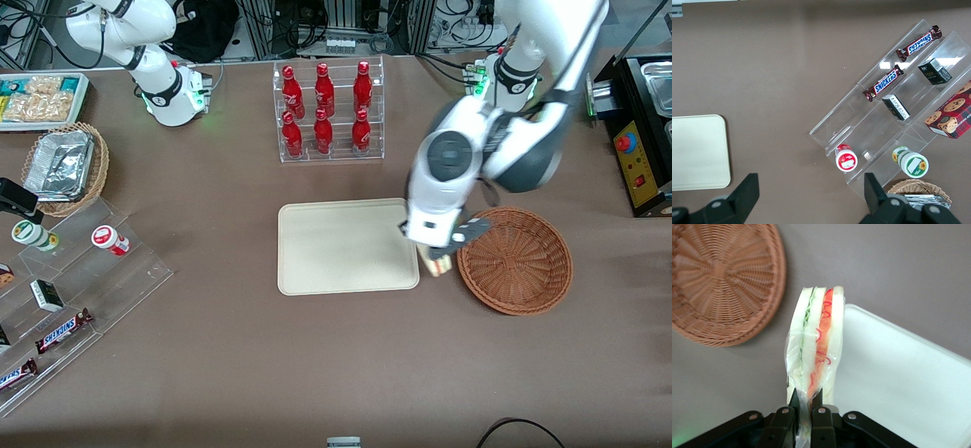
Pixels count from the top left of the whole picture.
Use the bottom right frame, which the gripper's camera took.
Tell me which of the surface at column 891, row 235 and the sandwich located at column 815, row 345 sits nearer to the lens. The sandwich located at column 815, row 345
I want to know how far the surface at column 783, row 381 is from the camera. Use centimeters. 41.3 cm
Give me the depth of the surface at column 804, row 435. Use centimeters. 13.2 cm
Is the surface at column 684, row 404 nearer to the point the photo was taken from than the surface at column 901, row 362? No
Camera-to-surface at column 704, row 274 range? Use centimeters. 37.3 cm
